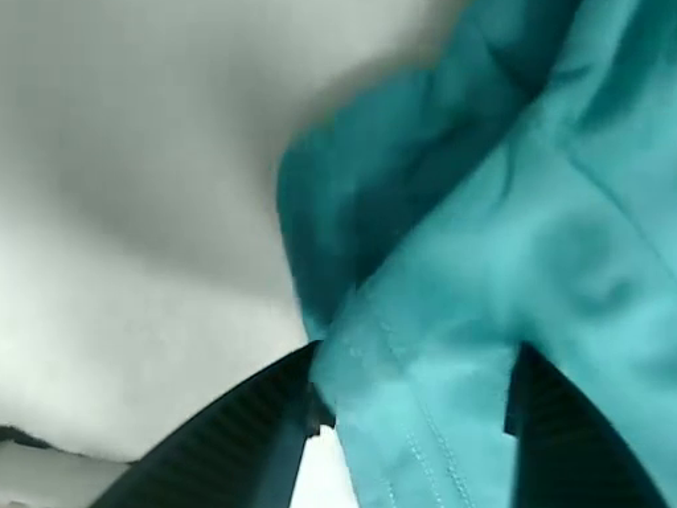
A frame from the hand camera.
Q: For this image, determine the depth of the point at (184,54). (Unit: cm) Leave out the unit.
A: 11
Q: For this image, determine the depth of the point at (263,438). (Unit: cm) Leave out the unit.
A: 10
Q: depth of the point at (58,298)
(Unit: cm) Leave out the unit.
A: 15
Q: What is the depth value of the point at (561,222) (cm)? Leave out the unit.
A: 12
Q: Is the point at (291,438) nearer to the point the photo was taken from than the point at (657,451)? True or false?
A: True.
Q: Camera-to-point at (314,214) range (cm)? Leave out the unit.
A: 12
